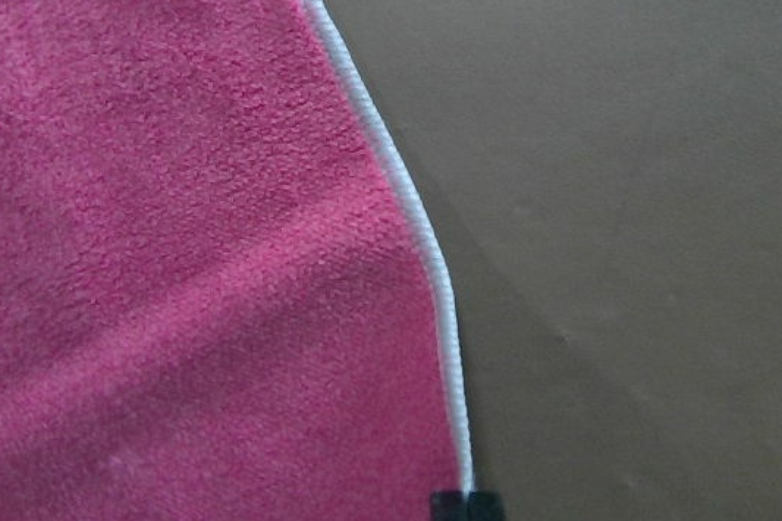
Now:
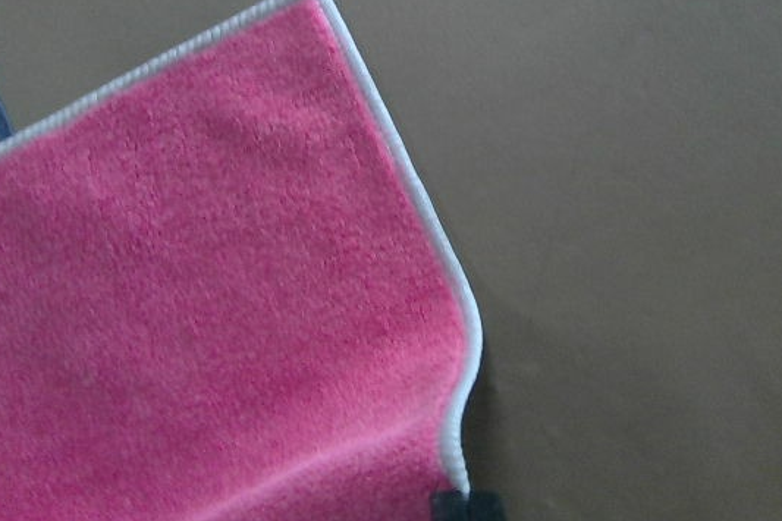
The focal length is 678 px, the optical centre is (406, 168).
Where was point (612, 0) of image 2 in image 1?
out of view
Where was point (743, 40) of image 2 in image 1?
out of view
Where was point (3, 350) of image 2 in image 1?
out of view
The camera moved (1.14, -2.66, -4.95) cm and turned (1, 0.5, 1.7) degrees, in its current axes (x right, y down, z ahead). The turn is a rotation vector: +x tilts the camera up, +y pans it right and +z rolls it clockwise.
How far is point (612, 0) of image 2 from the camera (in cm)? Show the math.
Same point in image 1: out of view, so can't triangulate
Depth by eye ~ 23.6 cm
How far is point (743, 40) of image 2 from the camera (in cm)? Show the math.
Same point in image 1: out of view, so can't triangulate
Depth by eye ~ 22.7 cm
